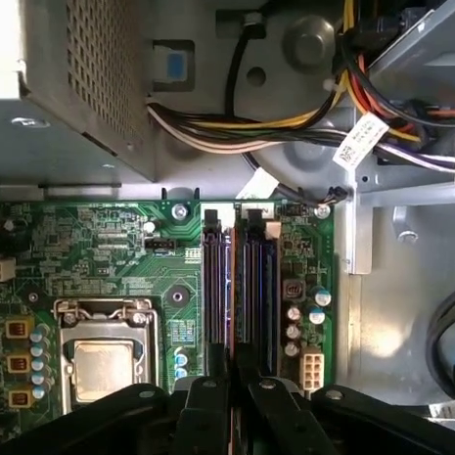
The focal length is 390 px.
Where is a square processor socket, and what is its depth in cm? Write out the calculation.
Pixel: (103, 362)
Endpoints: (74, 372), (133, 369)
Span in pixels = √((133 - 74)² + (372 - 369)²) = 59 px
True span ≈ 3.1 cm
Depth = focal length × true span / span in pixels = 390 × 3.1 / 59 = 20.5 cm
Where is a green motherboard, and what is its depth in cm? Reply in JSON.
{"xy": [28, 308], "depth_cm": 20.0}
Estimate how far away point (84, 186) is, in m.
0.201
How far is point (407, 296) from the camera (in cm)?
21.7
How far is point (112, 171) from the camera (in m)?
0.147
